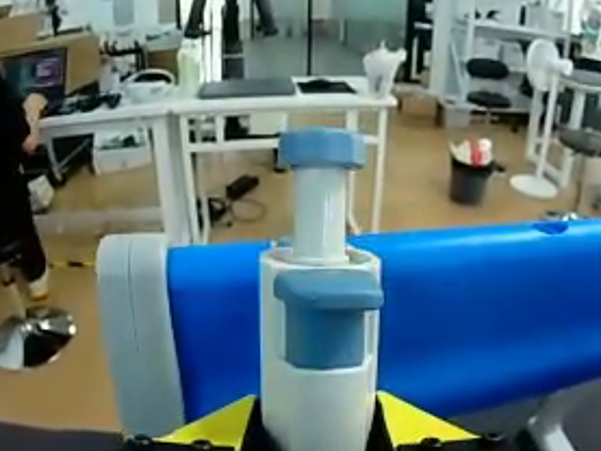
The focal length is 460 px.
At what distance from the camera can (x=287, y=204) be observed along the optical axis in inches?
101.04

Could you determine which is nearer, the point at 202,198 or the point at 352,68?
the point at 202,198

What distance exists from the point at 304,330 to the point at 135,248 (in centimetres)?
6.8

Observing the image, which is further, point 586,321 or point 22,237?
point 22,237

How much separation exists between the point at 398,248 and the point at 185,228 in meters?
1.839

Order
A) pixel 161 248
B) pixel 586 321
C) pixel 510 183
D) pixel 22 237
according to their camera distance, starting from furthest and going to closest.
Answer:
1. pixel 510 183
2. pixel 22 237
3. pixel 586 321
4. pixel 161 248

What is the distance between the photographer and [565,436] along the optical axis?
0.328m

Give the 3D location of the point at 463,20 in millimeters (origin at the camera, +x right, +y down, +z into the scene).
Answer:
(1573, -2001, 3973)

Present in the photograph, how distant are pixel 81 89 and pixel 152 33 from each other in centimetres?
165.8

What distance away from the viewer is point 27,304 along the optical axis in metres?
1.664

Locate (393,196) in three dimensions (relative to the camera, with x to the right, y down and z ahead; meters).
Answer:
(0.539, -0.169, 2.625)

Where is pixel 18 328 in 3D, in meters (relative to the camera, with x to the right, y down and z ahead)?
(-1.107, 0.402, 1.532)

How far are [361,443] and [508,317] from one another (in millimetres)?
83

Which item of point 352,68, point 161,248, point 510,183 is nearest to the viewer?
point 161,248

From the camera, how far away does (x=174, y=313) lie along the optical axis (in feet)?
0.424

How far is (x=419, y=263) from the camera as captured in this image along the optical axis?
138 mm

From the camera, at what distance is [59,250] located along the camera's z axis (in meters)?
2.086

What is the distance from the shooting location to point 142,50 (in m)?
3.410

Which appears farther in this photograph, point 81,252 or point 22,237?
point 81,252

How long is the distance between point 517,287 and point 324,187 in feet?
0.297

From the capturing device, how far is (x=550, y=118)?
2528 millimetres

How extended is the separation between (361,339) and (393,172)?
2939 mm

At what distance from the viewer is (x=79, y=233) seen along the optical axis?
7.337 ft
